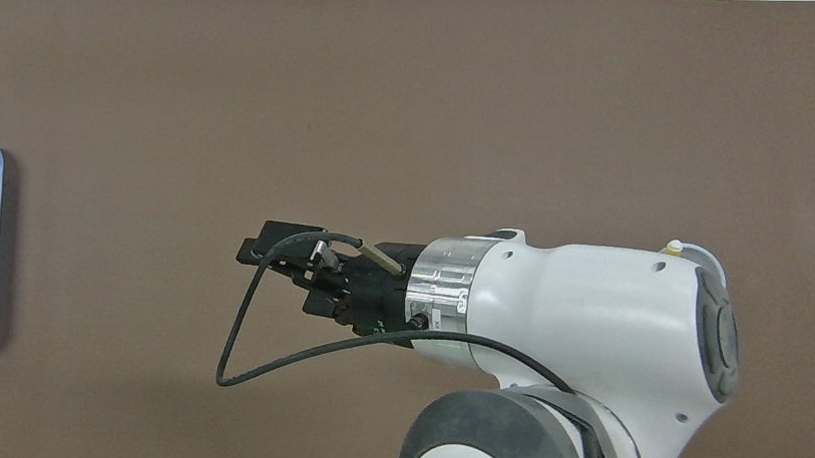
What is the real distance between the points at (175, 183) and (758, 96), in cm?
78.9
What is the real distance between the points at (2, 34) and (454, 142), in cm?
62.1
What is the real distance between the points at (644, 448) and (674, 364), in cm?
5.8
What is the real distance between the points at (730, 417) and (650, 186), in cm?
30.5
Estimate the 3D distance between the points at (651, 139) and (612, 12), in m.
0.186
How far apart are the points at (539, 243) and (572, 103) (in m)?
0.198
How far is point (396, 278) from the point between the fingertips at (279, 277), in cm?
15.4
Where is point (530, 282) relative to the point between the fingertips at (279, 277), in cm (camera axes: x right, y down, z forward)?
15.5, -0.4, -20.5
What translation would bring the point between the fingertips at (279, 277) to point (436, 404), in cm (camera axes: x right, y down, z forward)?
9.4, 6.0, -23.8
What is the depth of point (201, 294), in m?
0.876
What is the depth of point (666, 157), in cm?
90.0
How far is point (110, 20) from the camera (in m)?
0.925
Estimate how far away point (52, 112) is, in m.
0.900
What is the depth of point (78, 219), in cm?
88.8
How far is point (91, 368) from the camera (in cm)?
85.7
